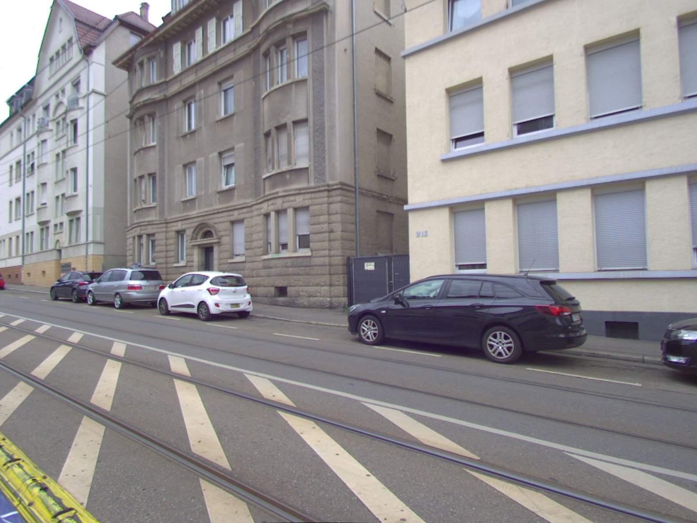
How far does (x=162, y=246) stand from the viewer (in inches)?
868

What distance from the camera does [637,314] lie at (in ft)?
31.7

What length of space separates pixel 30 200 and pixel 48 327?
31.9 m

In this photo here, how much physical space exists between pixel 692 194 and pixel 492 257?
409 cm

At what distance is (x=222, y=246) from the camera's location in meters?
19.1

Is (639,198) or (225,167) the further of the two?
(225,167)

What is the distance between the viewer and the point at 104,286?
1689cm

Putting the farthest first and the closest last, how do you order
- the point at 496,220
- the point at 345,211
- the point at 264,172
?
1. the point at 264,172
2. the point at 345,211
3. the point at 496,220

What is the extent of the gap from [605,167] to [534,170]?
1.46 m

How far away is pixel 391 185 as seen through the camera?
714 inches

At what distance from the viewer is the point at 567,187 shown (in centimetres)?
1050

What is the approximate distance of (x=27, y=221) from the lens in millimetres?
34739

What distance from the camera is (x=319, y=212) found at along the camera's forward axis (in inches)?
610

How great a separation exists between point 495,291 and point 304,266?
9.05m

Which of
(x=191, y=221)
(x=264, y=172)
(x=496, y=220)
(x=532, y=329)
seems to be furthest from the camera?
(x=191, y=221)

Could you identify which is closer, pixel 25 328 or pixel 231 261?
pixel 25 328

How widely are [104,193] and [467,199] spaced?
25.2 m

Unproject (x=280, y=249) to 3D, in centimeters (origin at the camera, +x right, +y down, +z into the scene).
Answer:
(-263, -46, 1656)

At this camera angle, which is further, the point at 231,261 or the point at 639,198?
the point at 231,261

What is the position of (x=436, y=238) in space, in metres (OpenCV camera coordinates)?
(2.44, -0.62, 12.41)

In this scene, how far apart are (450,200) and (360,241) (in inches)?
184

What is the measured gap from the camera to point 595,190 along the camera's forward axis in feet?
33.9

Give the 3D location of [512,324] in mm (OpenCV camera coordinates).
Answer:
(2661, 992, 7301)
